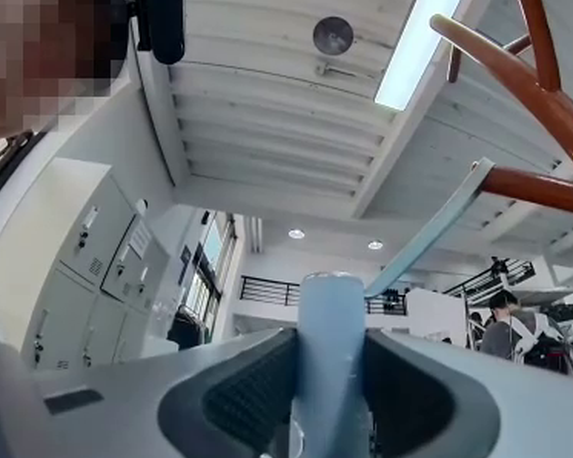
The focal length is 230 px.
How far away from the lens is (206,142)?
2.176 metres

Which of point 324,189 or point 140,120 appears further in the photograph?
point 324,189

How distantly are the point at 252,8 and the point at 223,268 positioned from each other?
19.599 ft

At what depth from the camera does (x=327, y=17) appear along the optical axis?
824 millimetres

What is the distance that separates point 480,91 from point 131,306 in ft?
8.956

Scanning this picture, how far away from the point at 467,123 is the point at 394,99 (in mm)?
910

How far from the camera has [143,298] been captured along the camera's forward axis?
1.385 metres

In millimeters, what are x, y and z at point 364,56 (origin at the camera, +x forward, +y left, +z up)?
(1240, -478, 1143)

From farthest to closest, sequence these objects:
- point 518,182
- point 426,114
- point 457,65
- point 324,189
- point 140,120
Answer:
point 324,189
point 140,120
point 426,114
point 457,65
point 518,182

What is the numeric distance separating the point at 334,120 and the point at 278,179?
93.5 cm

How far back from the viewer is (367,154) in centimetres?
193.8

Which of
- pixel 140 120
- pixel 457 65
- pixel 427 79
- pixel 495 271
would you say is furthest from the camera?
pixel 495 271

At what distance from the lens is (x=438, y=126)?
152.5 cm

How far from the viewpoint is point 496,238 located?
2.332 metres

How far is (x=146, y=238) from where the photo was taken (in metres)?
1.351

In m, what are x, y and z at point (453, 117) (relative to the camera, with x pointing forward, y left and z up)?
(1.416, -1.297, 0.885)

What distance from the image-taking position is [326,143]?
194.0 centimetres

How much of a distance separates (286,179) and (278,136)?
559mm

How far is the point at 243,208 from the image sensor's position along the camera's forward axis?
2539 millimetres

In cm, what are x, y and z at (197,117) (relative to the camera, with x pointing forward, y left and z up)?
(193.0, 81.9, 97.1)

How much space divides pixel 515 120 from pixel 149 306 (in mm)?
3133

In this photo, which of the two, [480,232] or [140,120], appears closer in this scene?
[140,120]

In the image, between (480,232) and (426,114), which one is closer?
(426,114)
